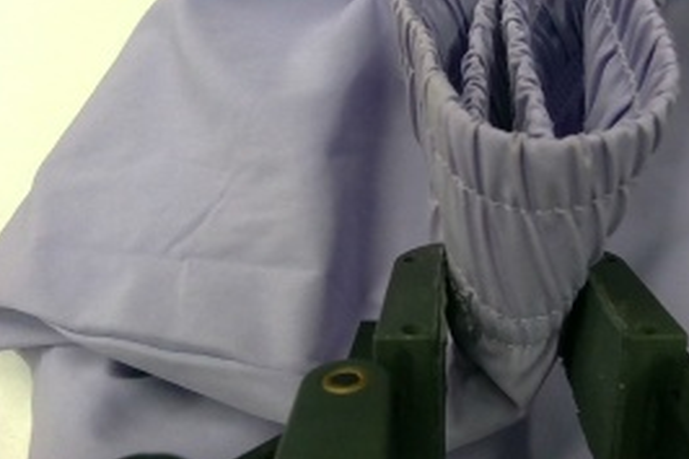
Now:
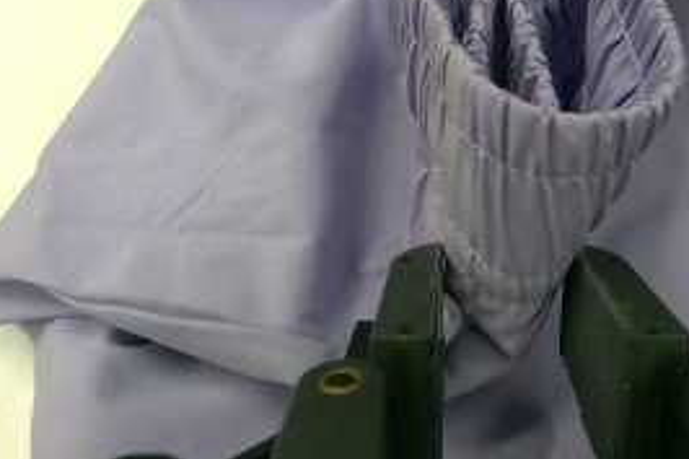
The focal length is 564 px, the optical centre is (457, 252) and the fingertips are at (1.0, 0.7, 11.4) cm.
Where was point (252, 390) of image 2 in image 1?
[257, 431]
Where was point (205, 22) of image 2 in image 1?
[209, 32]
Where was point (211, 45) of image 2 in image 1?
[214, 57]
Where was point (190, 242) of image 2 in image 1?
[191, 271]
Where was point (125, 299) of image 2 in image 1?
[123, 332]
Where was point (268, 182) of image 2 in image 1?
[273, 208]
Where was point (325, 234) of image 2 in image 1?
[333, 265]
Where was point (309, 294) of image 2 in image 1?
[317, 330]
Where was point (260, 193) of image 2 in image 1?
[265, 219]
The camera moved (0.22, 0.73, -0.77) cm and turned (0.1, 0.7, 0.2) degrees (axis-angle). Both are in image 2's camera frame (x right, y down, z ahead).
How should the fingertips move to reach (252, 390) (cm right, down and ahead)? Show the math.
Same point in image 1: (257, 431)
Lens distortion: small
With the camera's turn undone = (257, 431) rotated by (-0.1, -0.7, -0.2) degrees = (250, 434)
Parallax in y = 434 - 390 = 44 px
Pixels from centre = 434 - 252 = 182 px
Depth = (focal length * move down - pixels from centre * move ahead) / parallax = (564 * 0.73 - 182 * (-0.77)) / 44 = (411.72 - (-140.14)) / 44 = 551.86 / 44 = 12.5 cm
Right of the camera = (x - centre x) * depth / focal length = (252 - 457) * 12.5 / 564 = -4.5 cm
Down from the camera = (y - centre y) * depth / focal length = (390 - 252) * 12.5 / 564 = 3.1 cm
From the fingertips = (right, down, depth) - fingertips = (-4.5, 3.1, 12.5) - (1.0, 0.7, 11.4) = (-5.5, 2.4, 1.1) cm
If I closed now, would that point be between the fingertips? no
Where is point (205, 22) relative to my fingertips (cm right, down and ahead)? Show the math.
Same point in image 1: (209, 32)
Lens distortion: small, but the parallax is too slight for a reliable depth
Depth by eye ~ 16.9 cm
Right of the camera = (x - centre x) * depth / focal length = (205 - 457) * 16.9 / 564 = -7.6 cm
Down from the camera = (y - centre y) * depth / focal length = (22 - 252) * 16.9 / 564 = -6.9 cm
From the fingertips = (right, down, depth) - fingertips = (-7.6, -6.9, 16.9) - (1.0, 0.7, 11.4) = (-8.6, -7.6, 5.5) cm
If I closed now, would that point be between the fingertips? no
